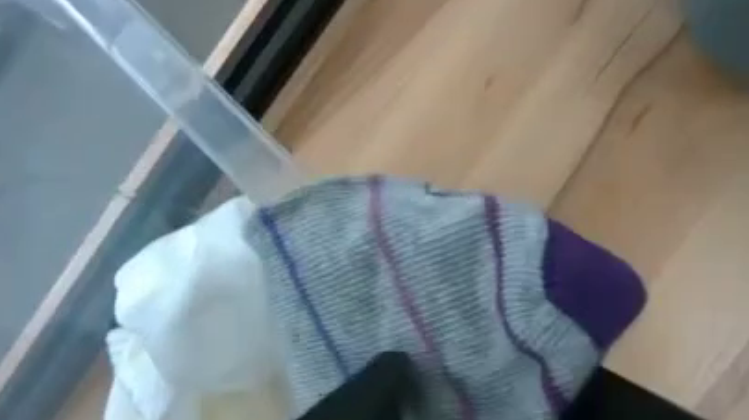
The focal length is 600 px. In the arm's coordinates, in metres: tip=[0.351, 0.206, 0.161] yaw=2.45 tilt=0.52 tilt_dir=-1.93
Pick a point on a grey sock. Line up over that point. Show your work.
Grey sock: at (426, 345)
Where the gripper would land: (485, 379)
Error right in the picture ≈ -0.009 m
Error up in the picture ≈ 0.007 m
Picture right, in the arm's axes = (cos(yaw), sin(yaw)) = (cos(2.45), sin(2.45)) = (-0.770, 0.638)
Picture up, in the arm's axes = (-sin(yaw), cos(yaw)) = (-0.638, -0.770)
Move = error right × picture right + error up × picture up = -0.009 × (-0.770, 0.638) + 0.007 × (-0.638, -0.770) = (0.002, -0.011) m
New position = tip + move = (0.351, 0.206) + (0.002, -0.011) = (0.353, 0.195) m
Distance to move = √(0.002² + (-0.011)²) = 0.011 m
Lined up before the move (within 0.02 m)? 0.011 < 0.02, so yes
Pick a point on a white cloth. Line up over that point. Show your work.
White cloth: at (195, 354)
Where the gripper would land: (485, 379)
Error right in the picture ≈ -0.106 m
Error up in the picture ≈ 0.006 m
Picture right, in the arm's axes = (cos(yaw), sin(yaw)) = (cos(2.45), sin(2.45)) = (-0.770, 0.638)
Picture up, in the arm's axes = (-sin(yaw), cos(yaw)) = (-0.638, -0.770)
Move = error right × picture right + error up × picture up = -0.106 × (-0.770, 0.638) + 0.006 × (-0.638, -0.770) = (0.078, -0.072) m
New position = tip + move = (0.351, 0.206) + (0.078, -0.072) = (0.429, 0.134) m
Distance to move = √(0.078² + (-0.072)²) = 0.106 m
Lined up before the move (within 0.02 m)? 0.106 ≥ 0.02, so no
